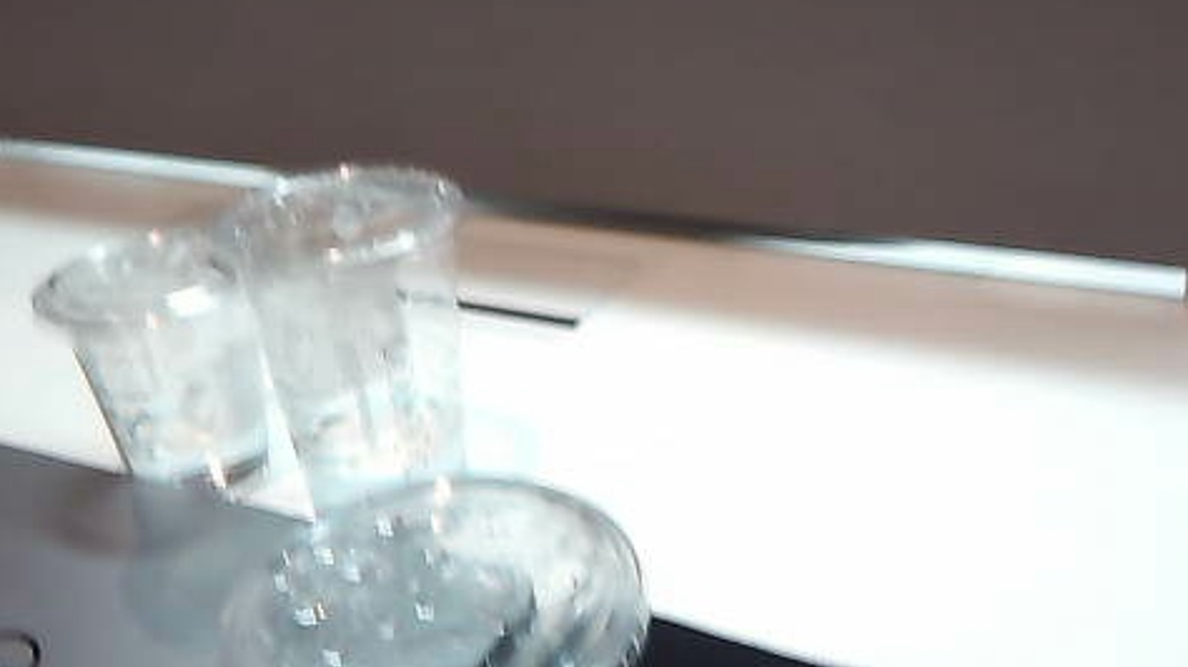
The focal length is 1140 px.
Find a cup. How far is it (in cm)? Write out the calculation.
Location: (151, 307)
Endpoints: (107, 243), (248, 483)
Span in the image = √((248 − 107)² + (483 − 243)²) = 278 px
True span ≈ 12.3 cm
Depth = focal length × true span / span in the image = 1140 × 12.3 / 278 = 50.4 cm
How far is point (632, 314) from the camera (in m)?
0.661
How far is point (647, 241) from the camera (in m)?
0.757
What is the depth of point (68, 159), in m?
1.014
